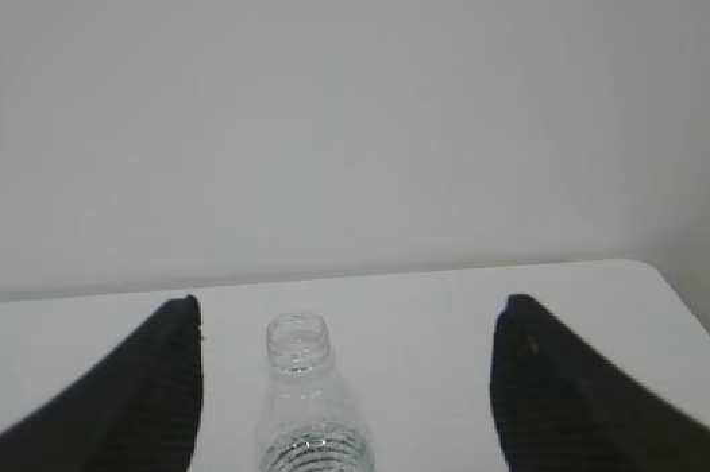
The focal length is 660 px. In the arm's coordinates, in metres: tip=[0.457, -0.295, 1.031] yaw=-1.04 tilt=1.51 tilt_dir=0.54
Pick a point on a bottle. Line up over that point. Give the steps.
Bottle: at (313, 422)
Where the gripper would land: below the image
Gap right in the image ≈ -0.015 m
Gap up in the image ≈ 0.133 m
Image right, in the arm's axes = (cos(yaw), sin(yaw)) = (cos(-1.04), sin(-1.04)) = (0.506, -0.862)
Image up, in the arm's axes = (-sin(yaw), cos(yaw)) = (0.862, 0.506)
Move = gap right × image right + gap up × image up = -0.015 × (0.506, -0.862) + 0.133 × (0.862, 0.506) = (0.107, 0.080) m
Target = tip + move = (0.457, -0.295) + (0.107, 0.080) = (0.564, -0.215) m
Distance to move = √(0.107² + 0.080²) = 0.134 m
Lined up before moving (within 0.02 m)? 0.134 ≥ 0.02, so no
